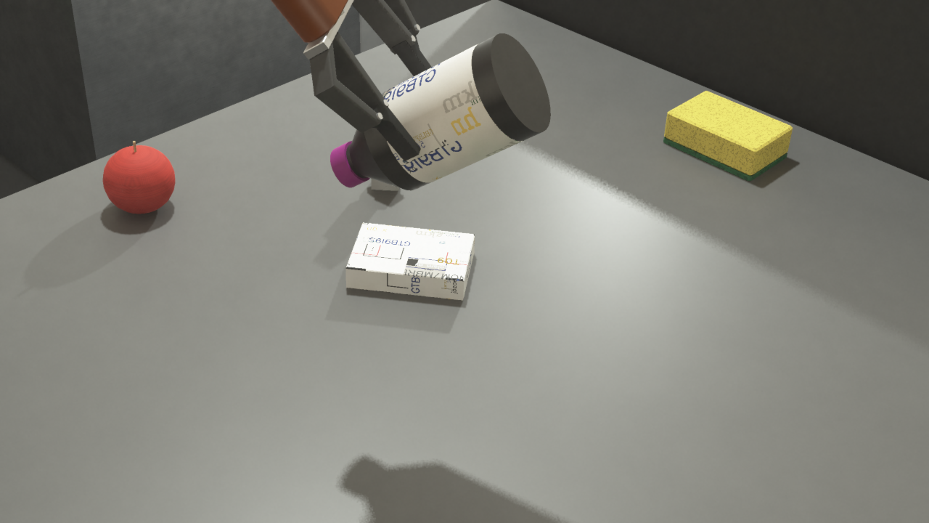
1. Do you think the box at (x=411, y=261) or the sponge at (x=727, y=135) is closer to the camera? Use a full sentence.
Of the box at (x=411, y=261) and the sponge at (x=727, y=135), the lower depth value goes to the box.
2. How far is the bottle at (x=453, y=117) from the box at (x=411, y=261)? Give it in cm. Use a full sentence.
The direct distance between the bottle at (x=453, y=117) and the box at (x=411, y=261) works out to 30.0 centimeters.
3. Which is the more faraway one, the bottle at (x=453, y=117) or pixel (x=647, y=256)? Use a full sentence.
Of the bottle at (x=453, y=117) and pixel (x=647, y=256), the more remote from the camera is pixel (x=647, y=256).
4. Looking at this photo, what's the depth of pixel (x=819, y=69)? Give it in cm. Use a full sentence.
In this image, the depth of pixel (x=819, y=69) is roughly 132.4 centimeters.
